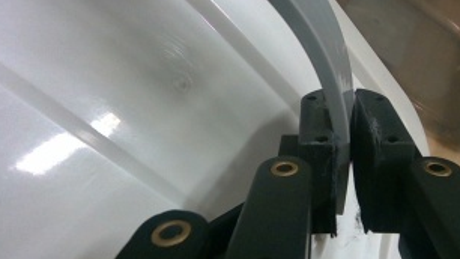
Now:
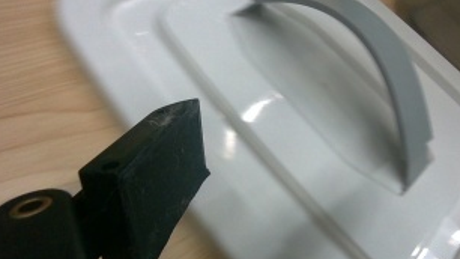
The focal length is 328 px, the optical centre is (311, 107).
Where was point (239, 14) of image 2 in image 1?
out of view
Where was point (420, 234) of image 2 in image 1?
hidden
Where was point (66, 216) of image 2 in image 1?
on the gripper
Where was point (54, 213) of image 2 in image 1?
on the gripper
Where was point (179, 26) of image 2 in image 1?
out of view
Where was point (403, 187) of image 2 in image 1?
hidden
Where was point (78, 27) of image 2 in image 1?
out of view
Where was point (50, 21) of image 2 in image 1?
out of view
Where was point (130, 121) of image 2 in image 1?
out of view
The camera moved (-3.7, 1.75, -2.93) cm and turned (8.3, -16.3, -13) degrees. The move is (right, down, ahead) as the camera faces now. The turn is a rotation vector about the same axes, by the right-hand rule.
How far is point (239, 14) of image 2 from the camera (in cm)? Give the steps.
Match in image 1: out of view, so can't triangulate
Depth ≈ 19.2 cm
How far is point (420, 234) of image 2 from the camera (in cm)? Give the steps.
Match in image 1: hidden, so can't triangulate
Depth ≈ 15.0 cm
